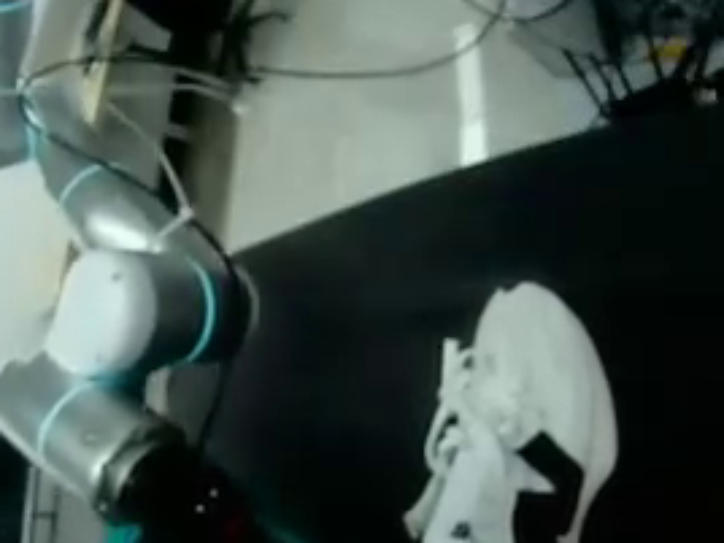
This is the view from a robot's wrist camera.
depth from camera for the spot at (533, 185)
Answer in a sentence.

The distance from the camera to the spot at (533, 185) comes out to 483 millimeters.

depth from camera for the spot at (409, 506)
Answer in a sentence.

The distance from the camera to the spot at (409, 506) comes out to 494 millimeters.

depth from camera for the spot at (495, 144)
Answer in a sentence.

The distance from the camera to the spot at (495, 144) comes out to 1562 millimeters.

depth from camera for the spot at (371, 212)
Answer in a sentence.

The distance from the camera to the spot at (371, 212) comes out to 655 millimeters.

depth from camera for the spot at (592, 530)
Answer in a sentence.

The distance from the camera to the spot at (592, 530) comes out to 357 millimeters.

depth from camera for the spot at (493, 339)
Answer in a sentence.

The distance from the camera to the spot at (493, 339) comes out to 389 millimeters.

If I drew a straight line from the spot at (409, 506) to the spot at (493, 339), how long would it be? Answer in a sentence.

Measured in 3D, the distance from the spot at (409, 506) to the spot at (493, 339) is 201 millimeters.

